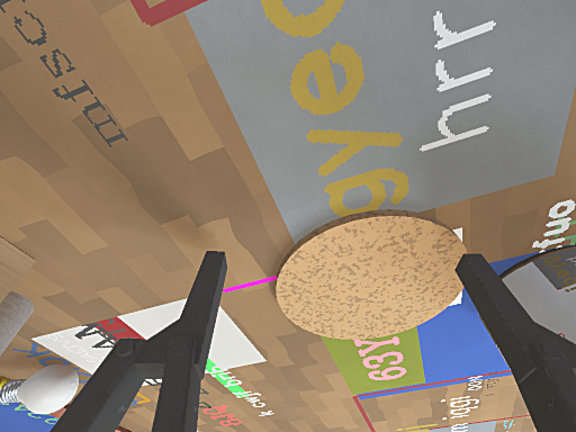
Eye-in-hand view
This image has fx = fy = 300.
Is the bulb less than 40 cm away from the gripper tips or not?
yes
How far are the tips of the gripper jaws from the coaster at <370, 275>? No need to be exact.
2 cm
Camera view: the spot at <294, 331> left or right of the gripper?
left
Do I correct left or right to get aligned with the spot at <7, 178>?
left
